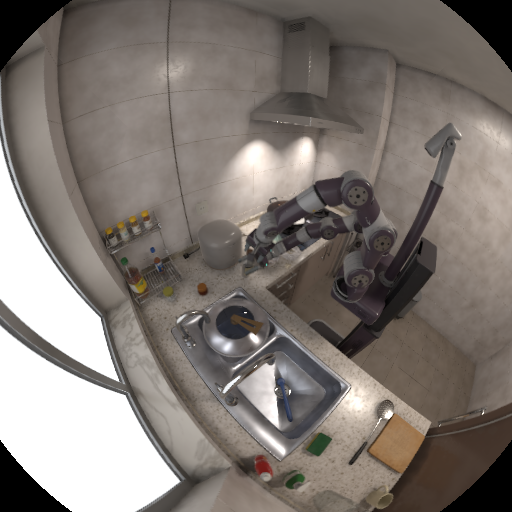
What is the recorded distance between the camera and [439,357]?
1.223m

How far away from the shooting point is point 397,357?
4.450ft

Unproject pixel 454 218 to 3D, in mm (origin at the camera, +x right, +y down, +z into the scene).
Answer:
(1817, -343, 1028)

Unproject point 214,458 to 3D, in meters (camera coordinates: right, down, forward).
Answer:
(-0.137, 0.668, 0.358)

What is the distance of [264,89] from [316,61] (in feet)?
1.371

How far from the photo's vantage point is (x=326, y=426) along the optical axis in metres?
0.514

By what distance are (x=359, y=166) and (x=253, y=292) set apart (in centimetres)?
140.0

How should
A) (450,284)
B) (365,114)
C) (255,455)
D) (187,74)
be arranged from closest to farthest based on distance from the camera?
1. (255,455)
2. (187,74)
3. (365,114)
4. (450,284)

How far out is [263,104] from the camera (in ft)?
3.142

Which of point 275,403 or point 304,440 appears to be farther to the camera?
point 275,403

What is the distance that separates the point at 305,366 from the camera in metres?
0.831

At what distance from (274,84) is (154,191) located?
3.469ft

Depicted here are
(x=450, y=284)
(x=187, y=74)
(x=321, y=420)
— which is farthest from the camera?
(x=450, y=284)

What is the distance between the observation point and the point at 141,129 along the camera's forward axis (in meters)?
0.644

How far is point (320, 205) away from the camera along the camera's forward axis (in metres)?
0.461

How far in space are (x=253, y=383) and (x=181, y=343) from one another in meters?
0.414

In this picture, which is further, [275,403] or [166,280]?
[166,280]

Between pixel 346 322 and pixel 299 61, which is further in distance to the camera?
pixel 346 322

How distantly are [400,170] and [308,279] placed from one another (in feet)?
4.625

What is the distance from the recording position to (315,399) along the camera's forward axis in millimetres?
739

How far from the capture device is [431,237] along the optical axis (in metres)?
1.302

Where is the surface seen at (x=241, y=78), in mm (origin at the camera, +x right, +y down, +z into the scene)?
(-85, -1045, 770)

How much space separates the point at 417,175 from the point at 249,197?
1574 mm
